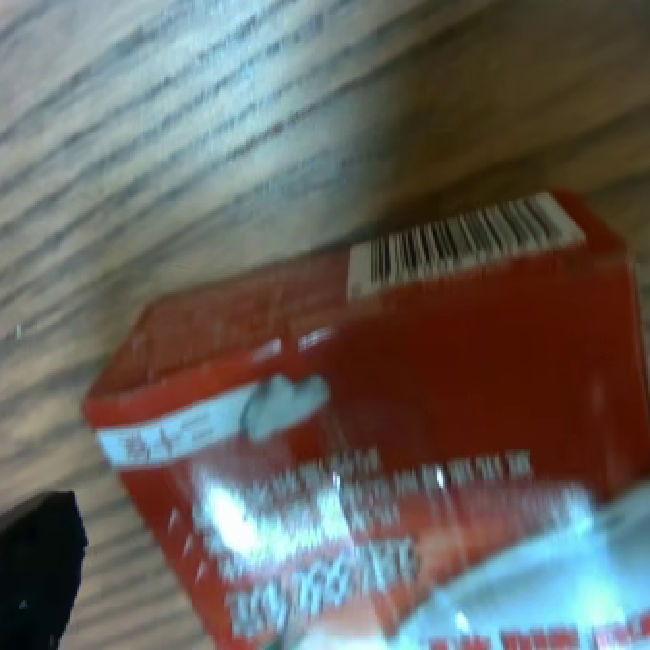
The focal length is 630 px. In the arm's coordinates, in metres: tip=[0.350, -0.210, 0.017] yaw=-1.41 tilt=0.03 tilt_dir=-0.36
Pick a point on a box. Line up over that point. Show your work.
Box: pixel (366, 409)
Where the gripper would land: (370, 529)
Error right in the image ≈ 0.000 m
Error up in the image ≈ 0.024 m
Image right, in the arm's axes = (cos(yaw), sin(yaw)) = (cos(-1.41), sin(-1.41)) = (0.160, -0.987)
Image up, in the arm's axes = (-sin(yaw), cos(yaw)) = (0.987, 0.160)
Move = error right × image right + error up × image up = 0.000 × (0.160, -0.987) + 0.024 × (0.987, 0.160) = (0.024, 0.004) m
Target = tip + move = (0.350, -0.210) + (0.024, 0.004) = (0.374, -0.206) m
Distance to move = √(0.024² + 0.004²) = 0.024 m
Lined up to begin with (within 0.02 m)? 0.024 ≥ 0.02, so no
